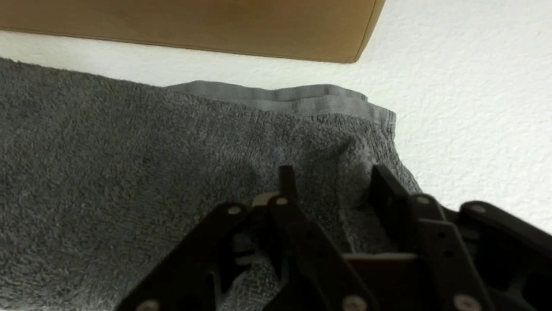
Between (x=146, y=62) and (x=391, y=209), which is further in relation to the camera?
(x=146, y=62)

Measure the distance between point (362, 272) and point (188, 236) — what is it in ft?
0.181

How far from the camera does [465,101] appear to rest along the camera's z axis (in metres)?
0.362

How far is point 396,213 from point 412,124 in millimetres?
234

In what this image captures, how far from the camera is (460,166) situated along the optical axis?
318mm

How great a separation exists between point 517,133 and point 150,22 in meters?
0.407

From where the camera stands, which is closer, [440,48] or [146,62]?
[146,62]

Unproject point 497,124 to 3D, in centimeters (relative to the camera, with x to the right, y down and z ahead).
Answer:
(24.2, -3.5, 34.8)

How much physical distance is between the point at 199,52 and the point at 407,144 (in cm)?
25.2

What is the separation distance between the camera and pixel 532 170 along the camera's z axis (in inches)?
12.74

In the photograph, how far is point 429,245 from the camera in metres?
0.092

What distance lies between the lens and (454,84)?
37.3 cm

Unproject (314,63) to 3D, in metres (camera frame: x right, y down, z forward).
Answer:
(0.042, -0.109, 0.372)

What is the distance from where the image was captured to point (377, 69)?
377 millimetres

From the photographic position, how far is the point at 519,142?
339 millimetres

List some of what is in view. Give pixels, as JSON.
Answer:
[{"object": "grey towel", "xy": [185, 164]}]

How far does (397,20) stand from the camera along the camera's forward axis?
424 millimetres
